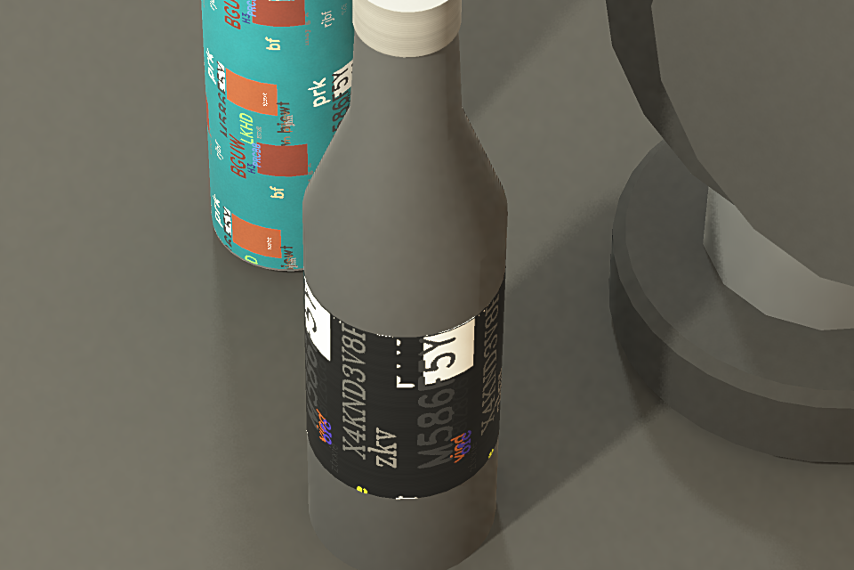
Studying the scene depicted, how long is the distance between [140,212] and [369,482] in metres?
0.180

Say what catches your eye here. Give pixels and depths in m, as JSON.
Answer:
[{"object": "bottle", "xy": [404, 305], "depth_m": 1.048}]

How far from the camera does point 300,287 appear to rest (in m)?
1.225

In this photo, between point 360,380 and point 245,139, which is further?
point 245,139

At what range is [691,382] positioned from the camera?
1.170 metres

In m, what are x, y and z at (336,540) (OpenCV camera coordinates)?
(-0.028, 0.080, 1.142)

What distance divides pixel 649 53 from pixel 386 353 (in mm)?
130

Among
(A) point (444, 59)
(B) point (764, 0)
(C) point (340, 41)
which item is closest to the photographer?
(B) point (764, 0)

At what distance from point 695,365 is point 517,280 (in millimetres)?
90

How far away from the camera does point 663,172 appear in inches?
47.81

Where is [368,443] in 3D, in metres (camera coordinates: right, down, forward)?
(-0.018, 0.048, 1.097)

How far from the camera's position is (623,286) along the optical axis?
1.186m

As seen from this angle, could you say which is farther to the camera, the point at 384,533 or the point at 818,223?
the point at 384,533

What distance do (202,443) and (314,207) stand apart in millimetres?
154

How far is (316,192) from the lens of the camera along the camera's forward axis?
1.050 m

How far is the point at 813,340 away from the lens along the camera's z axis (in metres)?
1.165

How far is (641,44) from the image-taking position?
1.112m

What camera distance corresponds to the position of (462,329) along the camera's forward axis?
1.063m
